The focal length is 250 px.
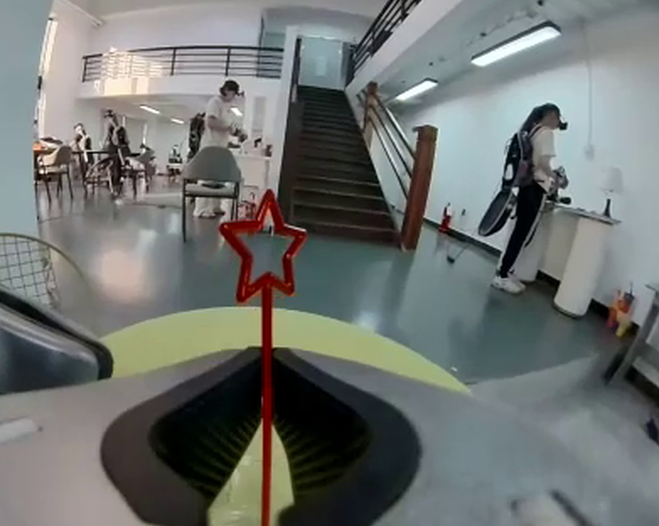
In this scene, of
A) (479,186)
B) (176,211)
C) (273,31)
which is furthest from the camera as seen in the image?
(273,31)

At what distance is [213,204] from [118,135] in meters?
2.78

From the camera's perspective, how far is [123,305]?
106.2 cm

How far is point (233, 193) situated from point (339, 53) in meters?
6.64

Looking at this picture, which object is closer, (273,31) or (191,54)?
(191,54)

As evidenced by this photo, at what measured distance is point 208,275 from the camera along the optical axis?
156.3 centimetres

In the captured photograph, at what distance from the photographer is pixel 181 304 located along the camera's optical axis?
122.5cm

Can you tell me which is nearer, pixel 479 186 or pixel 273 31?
pixel 479 186

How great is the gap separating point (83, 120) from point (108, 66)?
71.43 inches

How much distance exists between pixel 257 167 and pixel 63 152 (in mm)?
2764

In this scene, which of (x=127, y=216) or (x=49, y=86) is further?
(x=49, y=86)

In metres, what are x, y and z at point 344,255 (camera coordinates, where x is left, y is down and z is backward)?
(-0.133, -0.064, -2.250)

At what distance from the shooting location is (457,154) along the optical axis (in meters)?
3.64

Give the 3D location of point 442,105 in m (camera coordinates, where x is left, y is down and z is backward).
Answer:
(-2.049, -2.572, -3.837)

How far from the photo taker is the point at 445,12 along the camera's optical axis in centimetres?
168.5

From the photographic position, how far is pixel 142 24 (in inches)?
148.62

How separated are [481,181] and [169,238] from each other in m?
3.82

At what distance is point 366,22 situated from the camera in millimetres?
5029

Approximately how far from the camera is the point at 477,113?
10.255ft

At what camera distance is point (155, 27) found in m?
3.93

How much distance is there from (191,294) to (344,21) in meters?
7.55

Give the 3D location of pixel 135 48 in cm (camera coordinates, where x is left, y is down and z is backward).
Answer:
(489.4, -568.8, -400.2)

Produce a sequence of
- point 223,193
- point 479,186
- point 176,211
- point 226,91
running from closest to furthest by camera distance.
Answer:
point 223,193
point 226,91
point 176,211
point 479,186
